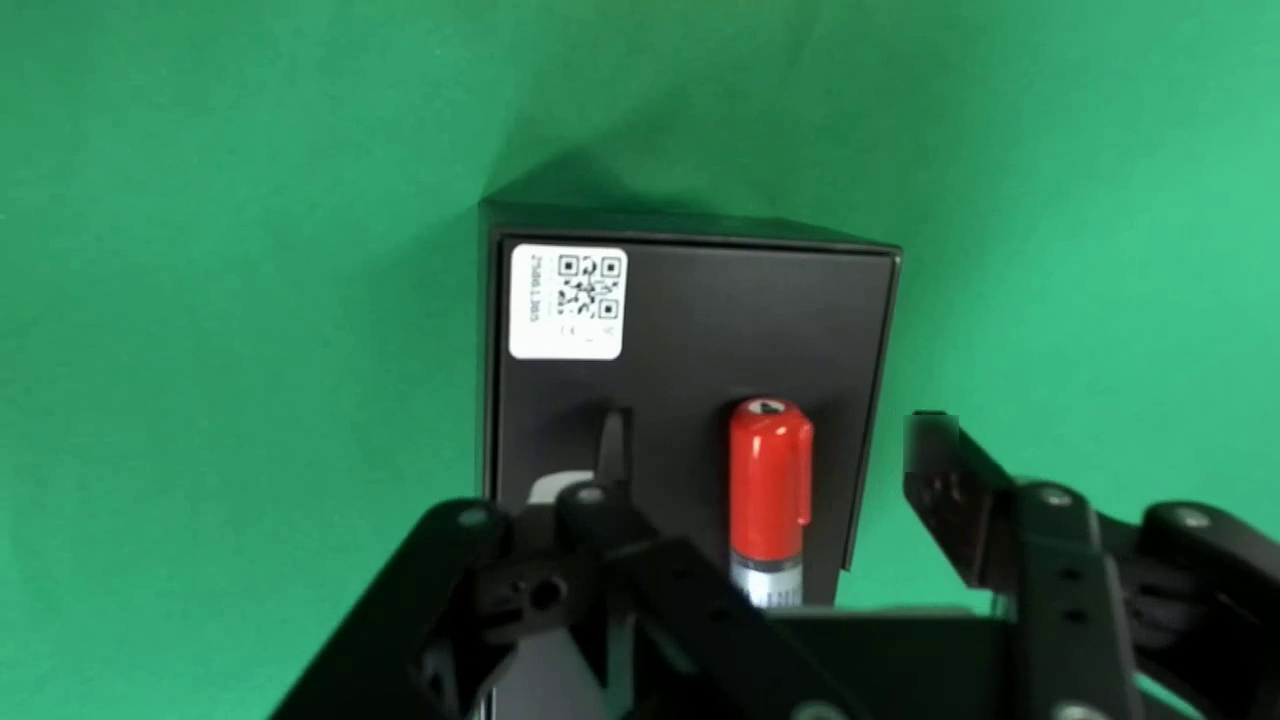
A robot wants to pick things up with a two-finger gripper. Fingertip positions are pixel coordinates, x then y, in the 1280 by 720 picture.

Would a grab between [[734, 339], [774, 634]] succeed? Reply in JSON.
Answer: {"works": true}

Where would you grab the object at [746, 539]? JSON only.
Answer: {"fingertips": [[684, 503], [833, 484]]}

